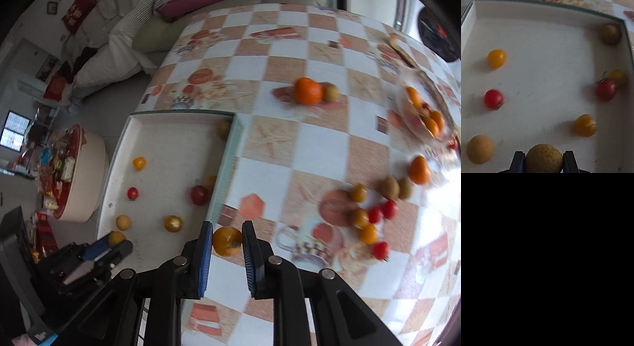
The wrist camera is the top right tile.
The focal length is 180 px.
From the camera, how far is the yellow tomato at [497, 57]? Don't use digits.
nineteen centimetres
How wide is the red tomato at [493, 99] where the fingers would close on it? Don't use digits.
two centimetres
Could you estimate how far the brown longan at [544, 164] is from the camera? Don't use digits.
eleven centimetres
Tell me how far it is between the white tray at [542, 10] and the yellow tomato at [497, 57]. Don't use digits.
nine centimetres
Which is nearest the camera out of the white tray at [542, 10] and the red tomato at [493, 99]?
the red tomato
